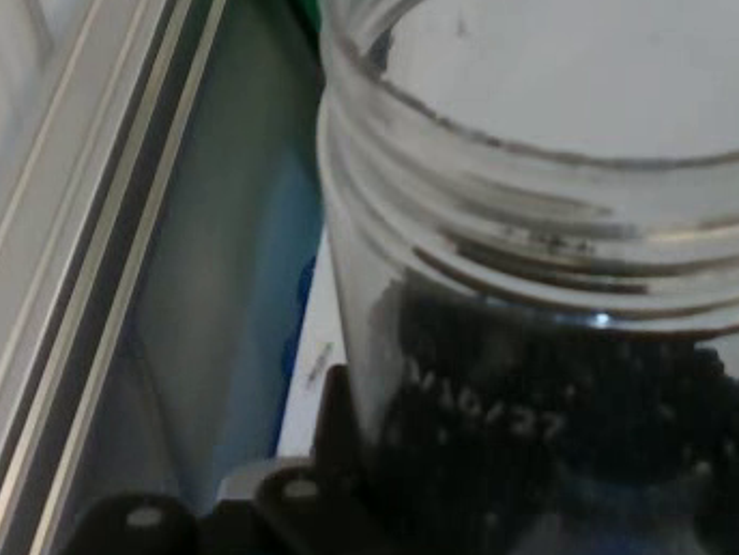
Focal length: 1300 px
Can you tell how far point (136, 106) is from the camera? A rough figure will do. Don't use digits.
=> sixty-two centimetres
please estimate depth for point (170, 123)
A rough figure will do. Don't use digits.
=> sixty-five centimetres
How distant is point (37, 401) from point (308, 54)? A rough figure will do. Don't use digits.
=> fifty-five centimetres
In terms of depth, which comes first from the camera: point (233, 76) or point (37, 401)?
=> point (37, 401)
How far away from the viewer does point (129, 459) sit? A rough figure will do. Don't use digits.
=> seventy-four centimetres
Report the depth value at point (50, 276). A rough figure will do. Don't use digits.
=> fifty-six centimetres
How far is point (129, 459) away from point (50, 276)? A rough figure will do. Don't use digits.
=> twenty centimetres
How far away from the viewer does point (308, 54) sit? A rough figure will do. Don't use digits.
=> one hundred two centimetres
